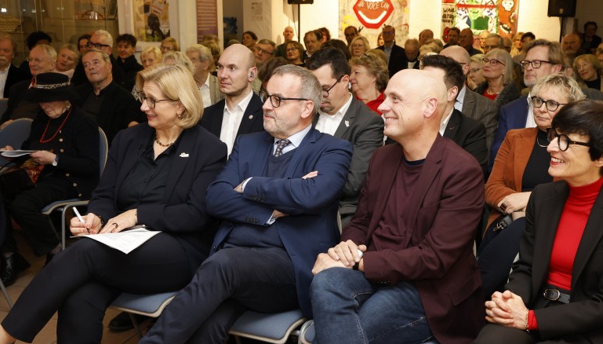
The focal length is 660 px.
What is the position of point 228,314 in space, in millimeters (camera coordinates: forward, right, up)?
(2757, -303, -592)

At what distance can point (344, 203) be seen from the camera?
357 centimetres

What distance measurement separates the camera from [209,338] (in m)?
2.73

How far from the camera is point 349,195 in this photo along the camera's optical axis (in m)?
3.53

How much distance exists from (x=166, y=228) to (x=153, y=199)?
232 mm

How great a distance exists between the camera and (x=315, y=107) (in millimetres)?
3306

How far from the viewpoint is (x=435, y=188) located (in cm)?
259

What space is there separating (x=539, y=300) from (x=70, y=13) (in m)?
9.27

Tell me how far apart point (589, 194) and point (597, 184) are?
43mm

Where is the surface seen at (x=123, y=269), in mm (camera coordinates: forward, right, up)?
(2911, -779, -427)

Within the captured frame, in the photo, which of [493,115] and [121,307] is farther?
[493,115]

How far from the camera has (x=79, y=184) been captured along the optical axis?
4.63m

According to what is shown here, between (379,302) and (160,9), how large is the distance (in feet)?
24.7

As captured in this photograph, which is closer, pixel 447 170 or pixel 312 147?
pixel 447 170

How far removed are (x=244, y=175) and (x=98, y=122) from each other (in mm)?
2773

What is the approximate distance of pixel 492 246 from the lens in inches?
114

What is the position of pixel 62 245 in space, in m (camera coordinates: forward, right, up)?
(4.58, -1.64, -0.50)

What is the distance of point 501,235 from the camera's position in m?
2.88

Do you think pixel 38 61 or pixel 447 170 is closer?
pixel 447 170

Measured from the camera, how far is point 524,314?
7.44 ft

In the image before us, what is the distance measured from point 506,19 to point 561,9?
1.09m

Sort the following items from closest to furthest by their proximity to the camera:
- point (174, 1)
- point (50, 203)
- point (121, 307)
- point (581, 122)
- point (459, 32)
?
point (581, 122), point (121, 307), point (50, 203), point (174, 1), point (459, 32)

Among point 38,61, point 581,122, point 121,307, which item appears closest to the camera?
point 581,122
